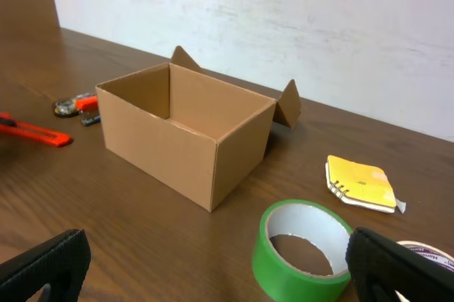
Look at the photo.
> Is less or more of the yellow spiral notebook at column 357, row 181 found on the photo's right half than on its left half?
More.
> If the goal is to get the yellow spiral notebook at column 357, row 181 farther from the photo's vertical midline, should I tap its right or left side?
Left.
